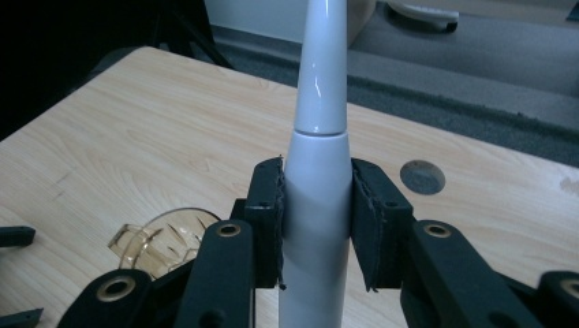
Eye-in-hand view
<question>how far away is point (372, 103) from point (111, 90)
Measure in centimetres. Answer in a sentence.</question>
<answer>The distance of point (111, 90) from point (372, 103) is about 103.9 centimetres.</answer>
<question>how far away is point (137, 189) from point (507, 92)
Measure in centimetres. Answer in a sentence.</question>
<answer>The distance of point (507, 92) from point (137, 189) is about 144.2 centimetres.</answer>
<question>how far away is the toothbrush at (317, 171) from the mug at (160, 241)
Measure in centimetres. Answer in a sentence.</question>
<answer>The distance of the mug at (160, 241) from the toothbrush at (317, 171) is about 18.0 centimetres.</answer>
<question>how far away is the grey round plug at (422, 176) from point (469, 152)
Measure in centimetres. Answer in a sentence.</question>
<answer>The distance of point (469, 152) from the grey round plug at (422, 176) is about 7.0 centimetres.</answer>
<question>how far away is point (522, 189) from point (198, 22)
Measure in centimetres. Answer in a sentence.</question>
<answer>The distance of point (198, 22) from point (522, 189) is about 143.5 centimetres.</answer>
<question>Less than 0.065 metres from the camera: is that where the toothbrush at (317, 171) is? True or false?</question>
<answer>false</answer>
